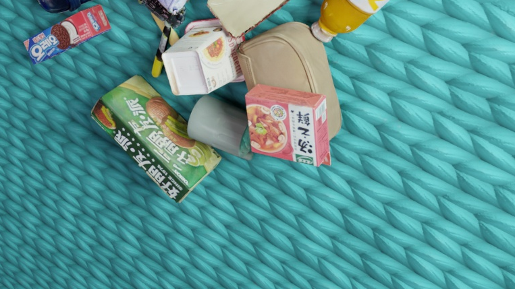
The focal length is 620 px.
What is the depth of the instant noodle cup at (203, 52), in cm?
103.2
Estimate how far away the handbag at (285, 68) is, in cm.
98.2
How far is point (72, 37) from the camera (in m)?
1.216
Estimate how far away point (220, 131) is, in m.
1.067
